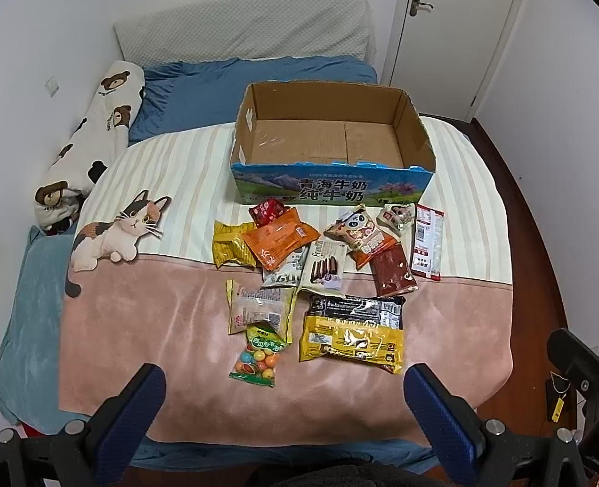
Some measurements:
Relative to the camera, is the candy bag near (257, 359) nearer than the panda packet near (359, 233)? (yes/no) Yes
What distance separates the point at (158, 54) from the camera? 141 centimeters
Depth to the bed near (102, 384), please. 36 centimeters
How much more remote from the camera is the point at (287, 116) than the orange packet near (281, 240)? 15 centimeters
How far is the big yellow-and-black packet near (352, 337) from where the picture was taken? 40 centimeters
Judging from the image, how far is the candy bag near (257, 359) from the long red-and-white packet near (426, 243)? 34 centimeters
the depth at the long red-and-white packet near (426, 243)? 46 centimeters
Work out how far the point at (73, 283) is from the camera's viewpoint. 45 centimeters
